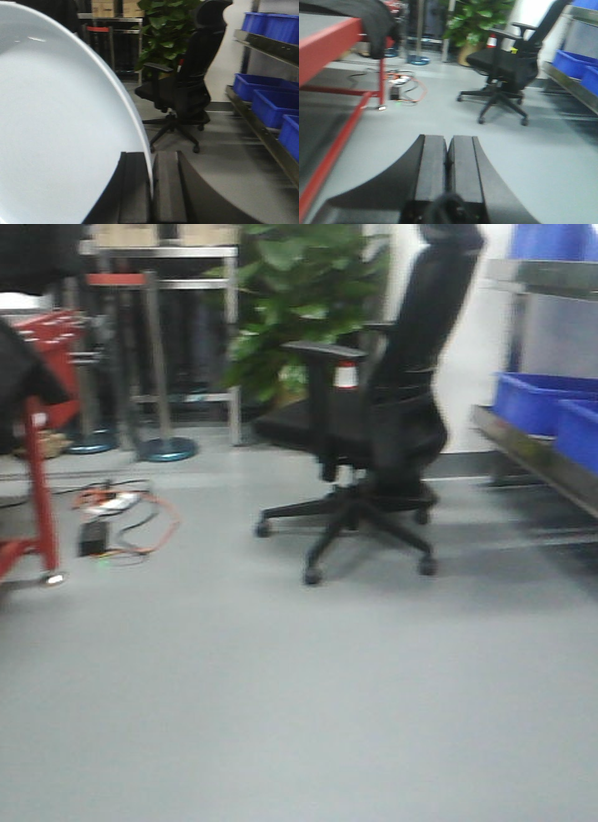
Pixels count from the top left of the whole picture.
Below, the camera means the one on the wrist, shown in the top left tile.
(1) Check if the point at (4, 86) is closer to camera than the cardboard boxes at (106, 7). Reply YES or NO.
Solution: YES
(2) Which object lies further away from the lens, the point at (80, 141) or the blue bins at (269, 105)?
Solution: The blue bins at (269, 105) is the more distant one.
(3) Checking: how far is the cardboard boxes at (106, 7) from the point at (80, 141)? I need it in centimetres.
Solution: Estimated: 308.6 centimetres.
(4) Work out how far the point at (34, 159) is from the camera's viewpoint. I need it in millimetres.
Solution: Depth: 151 millimetres.
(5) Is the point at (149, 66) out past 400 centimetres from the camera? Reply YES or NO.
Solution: NO
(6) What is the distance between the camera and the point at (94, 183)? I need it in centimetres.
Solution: Its depth is about 14.2 centimetres.
